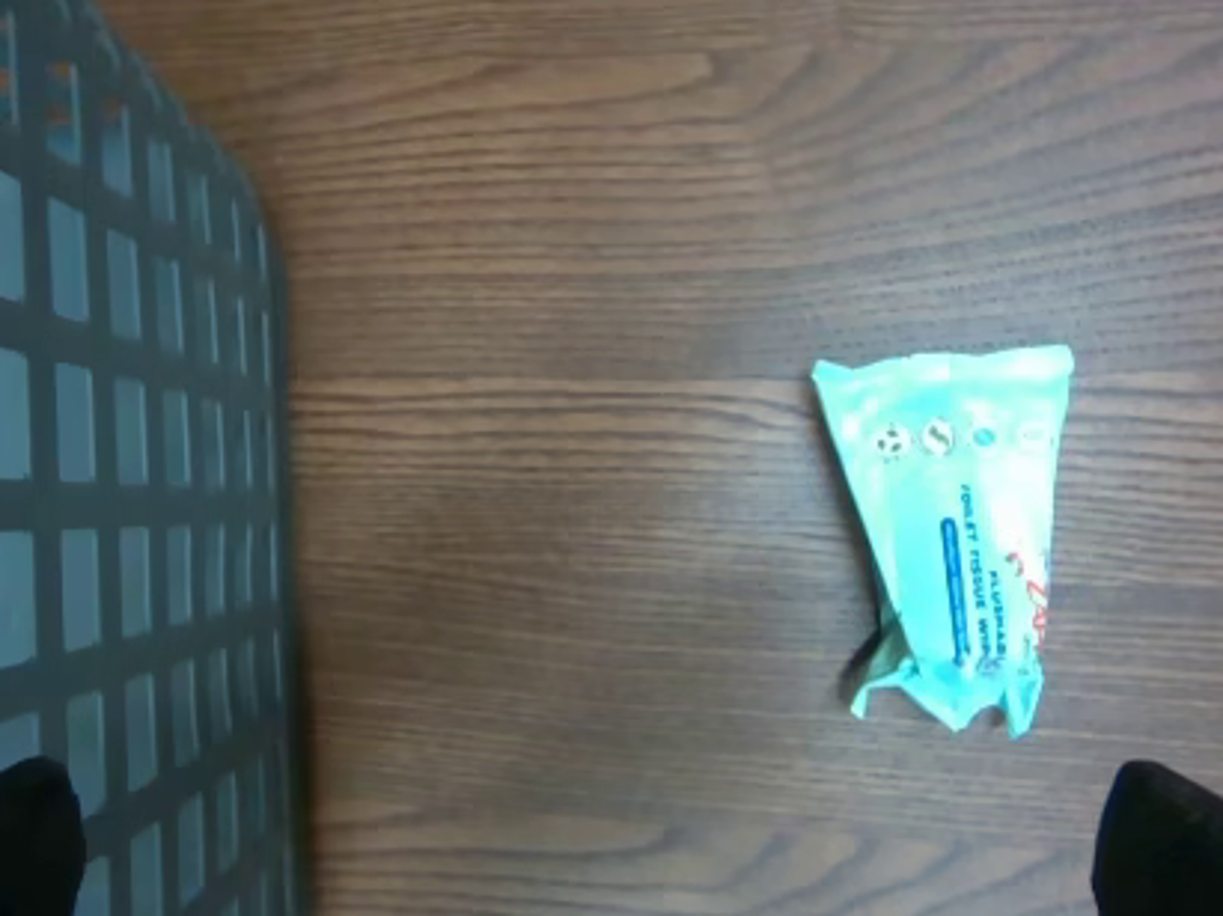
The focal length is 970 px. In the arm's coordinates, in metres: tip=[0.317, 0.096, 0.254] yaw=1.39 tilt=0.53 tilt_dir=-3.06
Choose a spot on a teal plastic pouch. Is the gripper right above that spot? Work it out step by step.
Teal plastic pouch: at (941, 420)
Where the gripper would land: (674, 608)
Offset right in the picture: about 0.090 m
Offset up in the picture: about 0.067 m
Picture right, in the arm's axes = (cos(yaw), sin(yaw)) = (cos(1.39), sin(1.39)) = (0.180, 0.984)
Picture up, in the arm's axes = (-sin(yaw), cos(yaw)) = (-0.984, 0.180)
Move = offset right * picture right + offset up * picture up = 0.090 * (0.180, 0.984) + 0.067 * (-0.984, 0.180) = (-0.050, 0.101) m
Target = tip + move = (0.317, 0.096) + (-0.050, 0.101) = (0.267, 0.197) m
Length of the move = sqrt((-0.050)^2 + 0.101^2) = 0.113 m
Lined up (within 0.02 m)? 0.113 >= 0.02, so no
